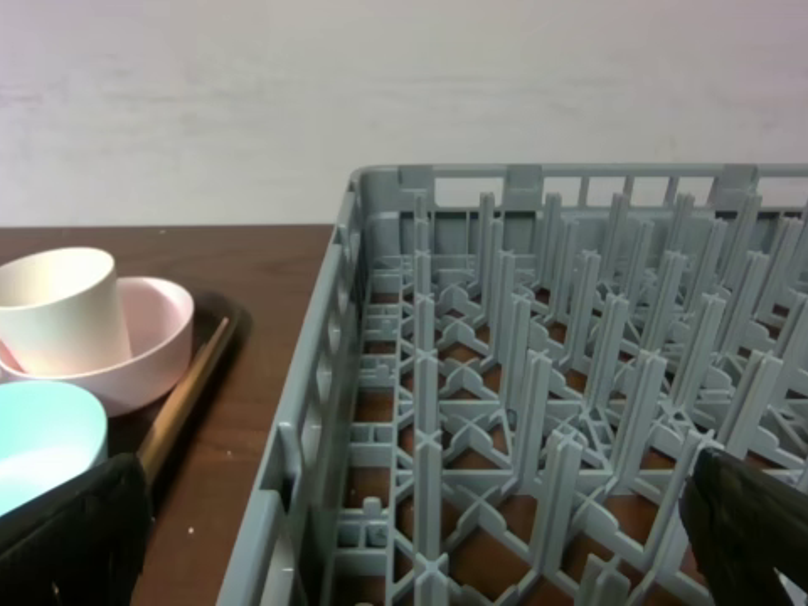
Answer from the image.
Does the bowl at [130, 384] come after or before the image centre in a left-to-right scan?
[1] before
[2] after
[1]
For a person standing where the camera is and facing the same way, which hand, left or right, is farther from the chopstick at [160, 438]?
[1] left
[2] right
[2]
